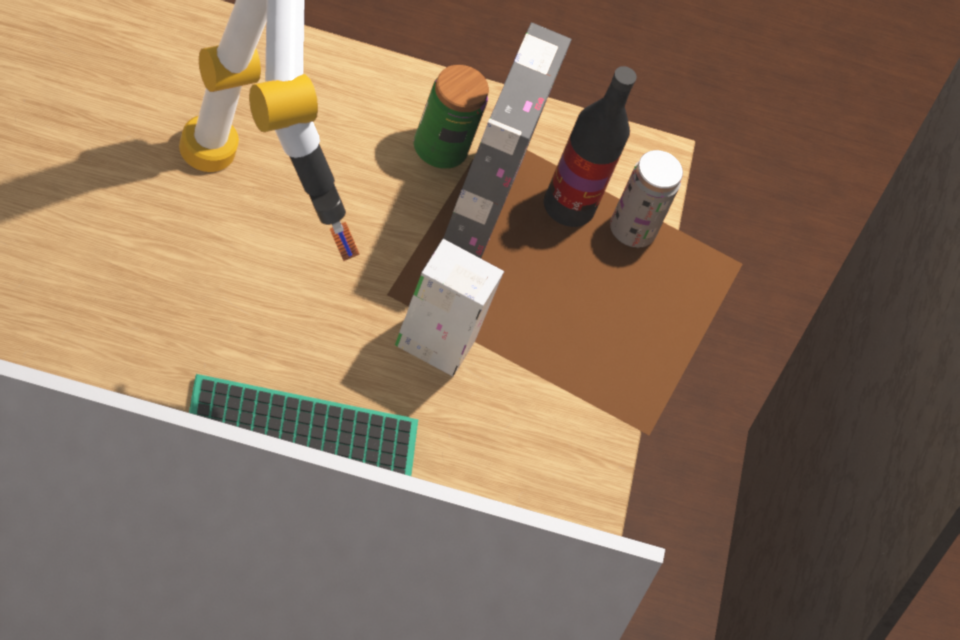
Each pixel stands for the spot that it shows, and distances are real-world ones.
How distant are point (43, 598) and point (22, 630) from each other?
0.10 meters

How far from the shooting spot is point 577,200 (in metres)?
4.46

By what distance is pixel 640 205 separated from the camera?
4.44 m

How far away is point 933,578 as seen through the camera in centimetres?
515.0

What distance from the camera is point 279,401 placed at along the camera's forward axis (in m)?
4.22

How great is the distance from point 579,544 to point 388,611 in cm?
33.4

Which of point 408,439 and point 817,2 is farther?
point 817,2

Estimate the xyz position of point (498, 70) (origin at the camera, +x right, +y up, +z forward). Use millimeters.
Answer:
(32, 430, 5527)

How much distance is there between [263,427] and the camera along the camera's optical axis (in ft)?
13.77

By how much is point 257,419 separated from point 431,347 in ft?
0.87

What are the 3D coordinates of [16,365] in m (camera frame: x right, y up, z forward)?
(-0.558, -0.055, 3.868)

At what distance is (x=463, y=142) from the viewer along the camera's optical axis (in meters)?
4.47

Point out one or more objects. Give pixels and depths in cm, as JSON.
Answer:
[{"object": "jar", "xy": [451, 116], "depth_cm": 441.5}]

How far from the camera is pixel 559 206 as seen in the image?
176.69 inches

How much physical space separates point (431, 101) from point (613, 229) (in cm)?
31.9

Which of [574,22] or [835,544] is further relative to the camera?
[574,22]

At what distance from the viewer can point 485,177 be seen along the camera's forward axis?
4.29 meters
